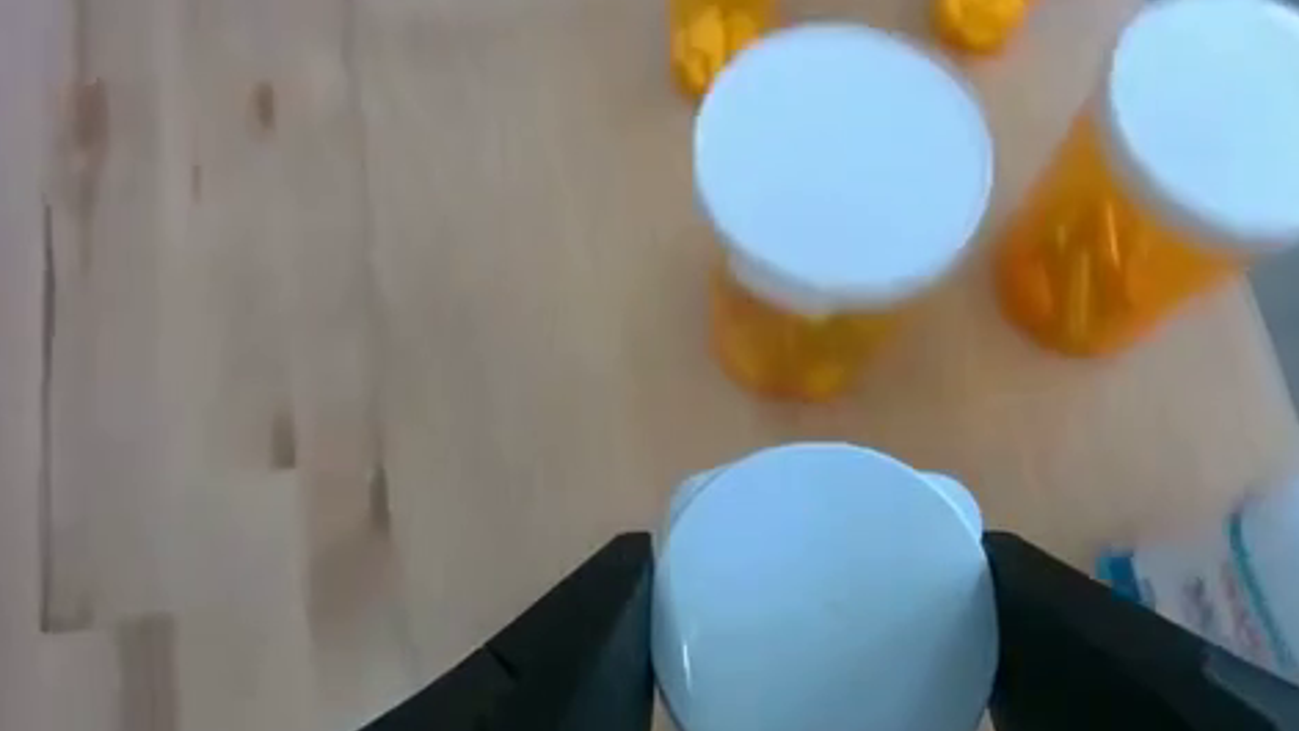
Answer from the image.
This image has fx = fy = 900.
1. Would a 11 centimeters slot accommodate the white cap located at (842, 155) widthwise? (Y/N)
Y
